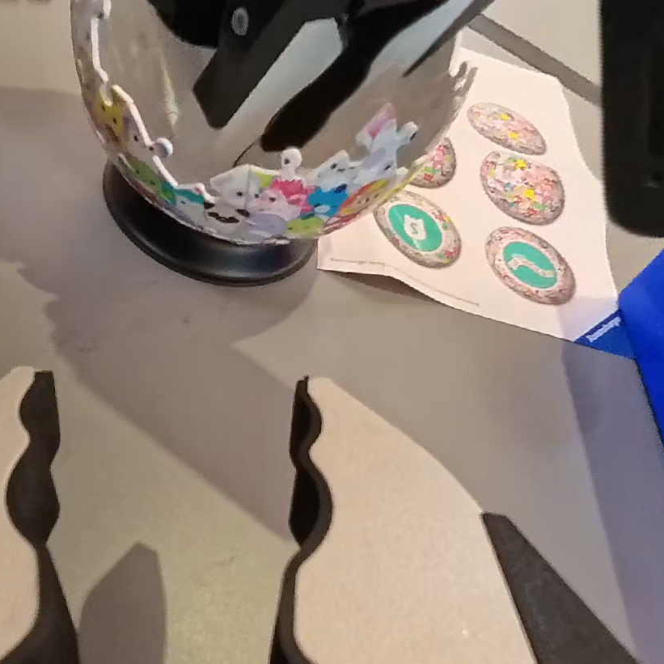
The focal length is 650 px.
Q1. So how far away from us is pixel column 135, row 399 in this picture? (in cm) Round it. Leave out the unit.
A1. 20

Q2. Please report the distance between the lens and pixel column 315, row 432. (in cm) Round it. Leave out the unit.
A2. 11

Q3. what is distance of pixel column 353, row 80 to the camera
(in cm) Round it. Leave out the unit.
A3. 23

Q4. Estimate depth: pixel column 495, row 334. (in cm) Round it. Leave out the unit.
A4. 30

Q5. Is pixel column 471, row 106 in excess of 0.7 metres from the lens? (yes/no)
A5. no

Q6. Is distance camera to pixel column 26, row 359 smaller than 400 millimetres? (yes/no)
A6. yes

